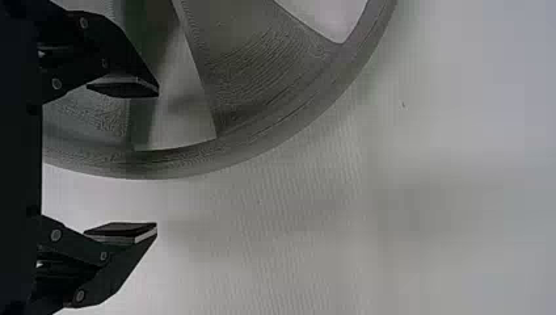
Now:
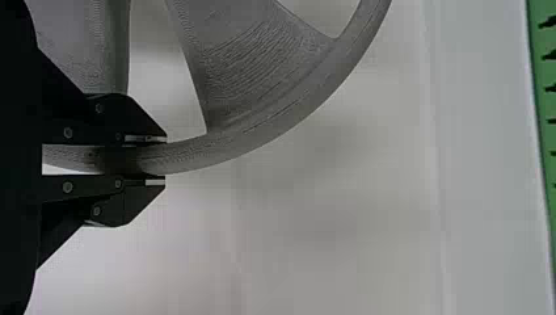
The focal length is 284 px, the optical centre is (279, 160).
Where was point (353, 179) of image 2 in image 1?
out of view
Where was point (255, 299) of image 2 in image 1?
out of view
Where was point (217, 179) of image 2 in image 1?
[339, 212]
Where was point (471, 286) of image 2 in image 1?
out of view
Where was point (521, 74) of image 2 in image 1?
out of view
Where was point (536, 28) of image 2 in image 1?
out of view
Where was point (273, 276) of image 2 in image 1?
out of view
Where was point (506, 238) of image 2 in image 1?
out of view
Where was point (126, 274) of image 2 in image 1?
out of view
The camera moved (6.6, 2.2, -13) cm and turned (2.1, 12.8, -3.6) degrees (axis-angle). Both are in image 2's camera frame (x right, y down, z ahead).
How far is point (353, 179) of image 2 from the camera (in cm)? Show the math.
Match in image 1: out of view, so can't triangulate
Estimated depth ~ 36.4 cm
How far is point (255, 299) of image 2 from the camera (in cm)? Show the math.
Match in image 1: out of view, so can't triangulate
Estimated depth ~ 33.3 cm
